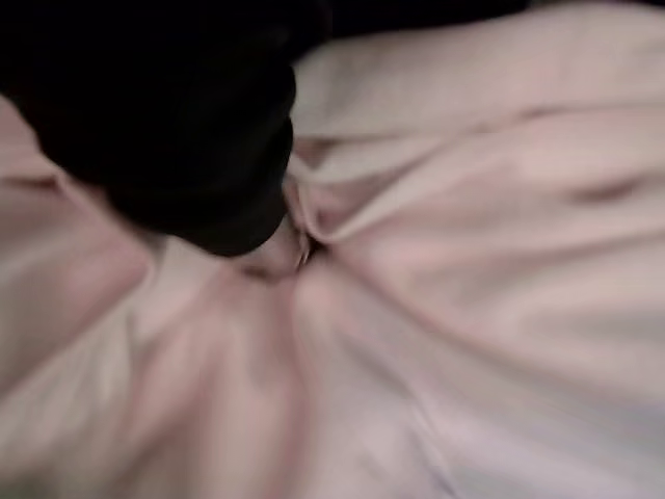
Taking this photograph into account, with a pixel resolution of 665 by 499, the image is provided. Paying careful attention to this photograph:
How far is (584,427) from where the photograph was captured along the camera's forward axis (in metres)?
0.10

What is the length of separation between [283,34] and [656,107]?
4.47 inches

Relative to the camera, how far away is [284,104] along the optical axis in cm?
6.6

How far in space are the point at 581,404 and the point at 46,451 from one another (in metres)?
0.16

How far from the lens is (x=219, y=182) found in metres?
0.07

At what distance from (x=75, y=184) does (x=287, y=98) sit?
0.180ft

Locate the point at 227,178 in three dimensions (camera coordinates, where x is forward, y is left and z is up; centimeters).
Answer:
(6.7, 1.8, 1.8)

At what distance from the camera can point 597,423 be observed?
99 millimetres

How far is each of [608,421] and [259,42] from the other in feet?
0.45

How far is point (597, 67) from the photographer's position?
88mm

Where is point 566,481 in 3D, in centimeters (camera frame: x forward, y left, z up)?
(10.0, -7.6, -6.6)

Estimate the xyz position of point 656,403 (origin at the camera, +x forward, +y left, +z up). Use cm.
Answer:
(9.5, -9.9, -4.1)

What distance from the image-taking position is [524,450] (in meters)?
0.10

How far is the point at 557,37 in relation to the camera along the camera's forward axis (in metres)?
0.09

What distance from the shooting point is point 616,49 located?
0.09 m

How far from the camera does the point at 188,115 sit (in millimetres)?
58
